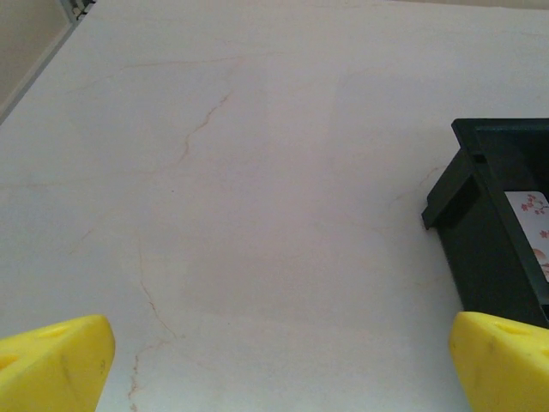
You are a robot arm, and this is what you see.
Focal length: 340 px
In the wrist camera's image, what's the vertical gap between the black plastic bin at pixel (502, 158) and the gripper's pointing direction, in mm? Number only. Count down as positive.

-1

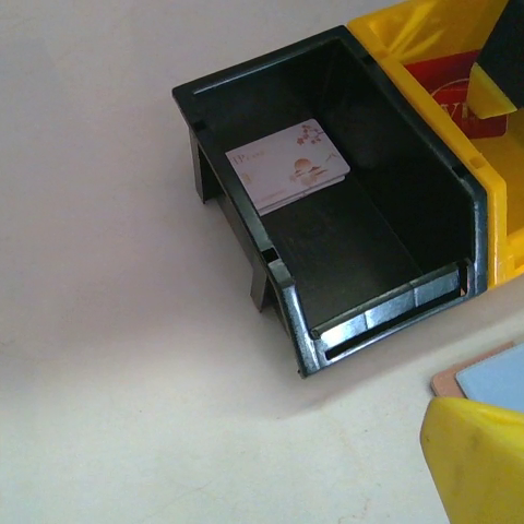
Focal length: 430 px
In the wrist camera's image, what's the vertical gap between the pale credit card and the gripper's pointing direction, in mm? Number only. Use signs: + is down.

-3

